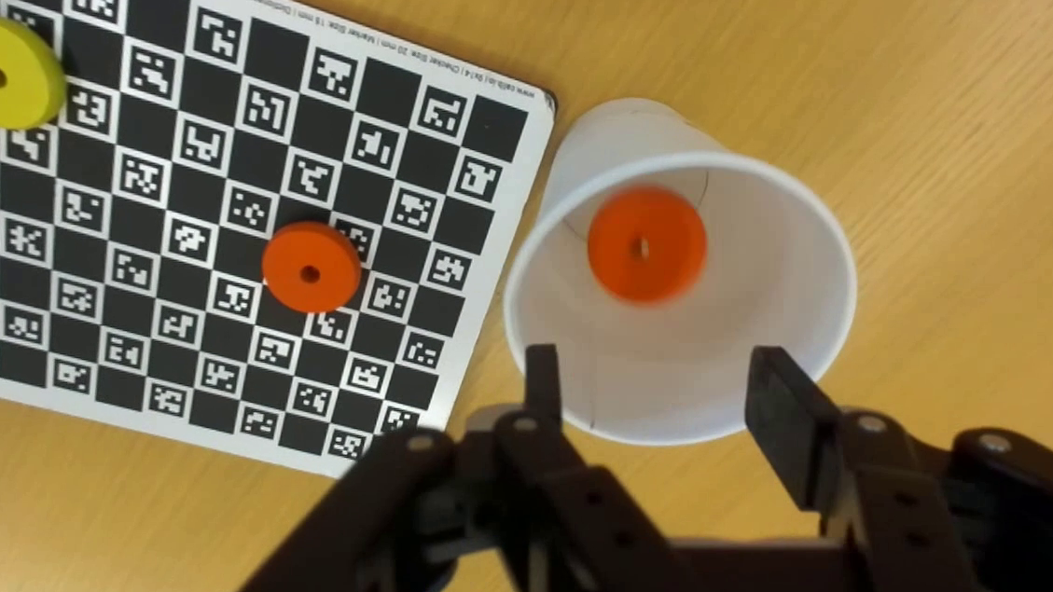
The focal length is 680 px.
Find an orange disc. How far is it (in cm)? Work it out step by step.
Position in the image: (645, 282)
Endpoints: (647, 185), (647, 304)
Span in pixels = 304 − 185 = 119 px
True span ≈ 3.8 cm
Depth = focal length × true span / span in pixels = 680 × 3.8 / 119 = 21.7 cm
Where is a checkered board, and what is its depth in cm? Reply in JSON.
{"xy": [501, 227], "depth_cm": 26.7}
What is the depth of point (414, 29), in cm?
24.0
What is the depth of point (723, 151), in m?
0.155
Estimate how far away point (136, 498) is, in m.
0.358
